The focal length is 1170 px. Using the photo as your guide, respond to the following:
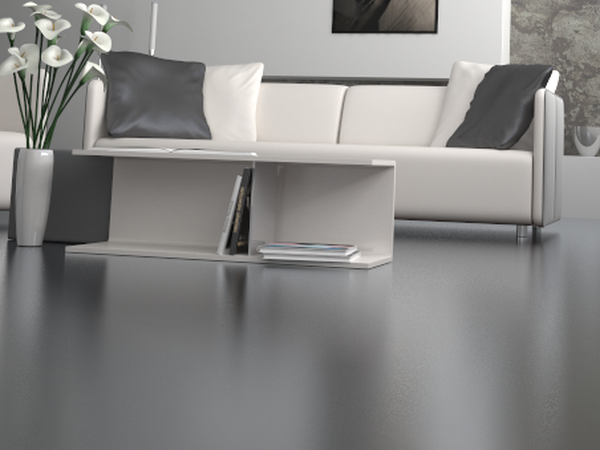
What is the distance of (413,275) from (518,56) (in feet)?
15.6

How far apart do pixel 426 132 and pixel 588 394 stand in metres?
4.23

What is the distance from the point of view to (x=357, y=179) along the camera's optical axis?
375cm

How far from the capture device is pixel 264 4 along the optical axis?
26.5 feet

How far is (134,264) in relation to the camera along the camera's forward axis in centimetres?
341

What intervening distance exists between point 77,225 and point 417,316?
1.94 m

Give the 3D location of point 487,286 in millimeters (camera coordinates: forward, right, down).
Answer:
(3085, 488, 158)

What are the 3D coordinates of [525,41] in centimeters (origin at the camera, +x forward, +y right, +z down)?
(773, 151, -121)

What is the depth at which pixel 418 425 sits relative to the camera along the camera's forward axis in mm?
1457

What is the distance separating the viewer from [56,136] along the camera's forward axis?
8.67 metres

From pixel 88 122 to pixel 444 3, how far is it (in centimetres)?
288

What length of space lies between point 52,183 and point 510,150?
81.5 inches

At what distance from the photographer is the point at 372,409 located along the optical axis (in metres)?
1.54

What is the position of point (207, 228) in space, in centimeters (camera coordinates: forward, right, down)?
(392, -30, 1)

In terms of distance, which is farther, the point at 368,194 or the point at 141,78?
the point at 141,78

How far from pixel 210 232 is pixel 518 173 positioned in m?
1.76

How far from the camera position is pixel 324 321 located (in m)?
2.34

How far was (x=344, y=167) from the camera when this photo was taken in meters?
3.77

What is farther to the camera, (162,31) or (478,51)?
(162,31)

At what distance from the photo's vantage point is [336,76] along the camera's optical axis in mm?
7911

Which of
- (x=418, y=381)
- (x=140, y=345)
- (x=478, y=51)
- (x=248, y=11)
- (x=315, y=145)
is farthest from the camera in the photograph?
(x=248, y=11)

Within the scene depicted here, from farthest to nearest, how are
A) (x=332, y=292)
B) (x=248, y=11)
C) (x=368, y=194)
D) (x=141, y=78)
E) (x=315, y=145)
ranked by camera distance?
(x=248, y=11) > (x=141, y=78) > (x=315, y=145) > (x=368, y=194) > (x=332, y=292)

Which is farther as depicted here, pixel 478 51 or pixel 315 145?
pixel 478 51
